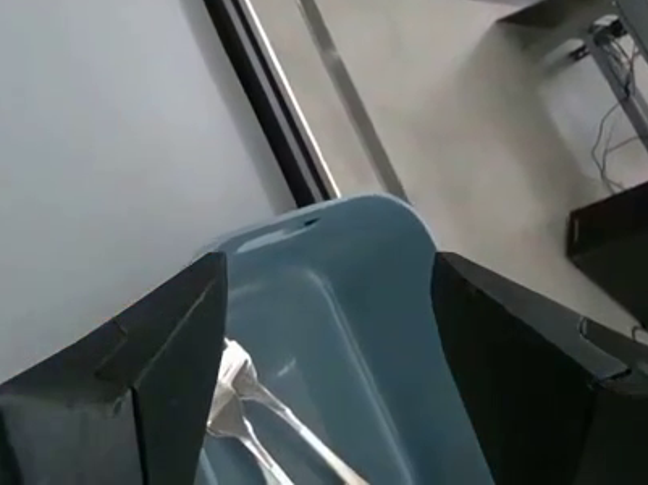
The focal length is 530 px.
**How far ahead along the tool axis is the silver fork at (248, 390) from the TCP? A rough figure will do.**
roughly 4in

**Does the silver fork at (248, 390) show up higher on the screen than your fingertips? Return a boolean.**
false

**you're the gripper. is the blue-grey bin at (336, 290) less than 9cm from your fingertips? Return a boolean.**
false

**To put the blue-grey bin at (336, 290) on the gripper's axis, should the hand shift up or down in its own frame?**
down

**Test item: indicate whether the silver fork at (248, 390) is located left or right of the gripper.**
left

